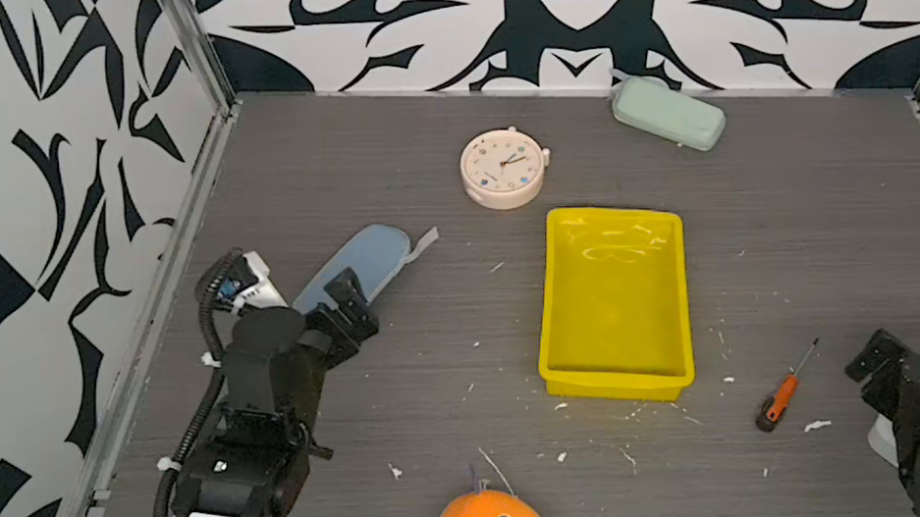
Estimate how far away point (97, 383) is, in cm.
94.5
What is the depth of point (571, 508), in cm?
83.0
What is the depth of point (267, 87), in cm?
128.3
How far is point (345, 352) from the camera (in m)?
0.72
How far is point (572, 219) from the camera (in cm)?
101.9
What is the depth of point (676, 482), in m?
0.85
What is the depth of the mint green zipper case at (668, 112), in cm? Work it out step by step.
Physical size: about 19.4 cm
Endpoints: (612, 88), (723, 135)
Apparent size = sqrt((723 - 612)^2 + (135 - 88)^2) = 121 px
Focal length: about 740 px
Depth = focal length * physical size / apparent size = 740 * 19.4 / 121 = 118.6 cm
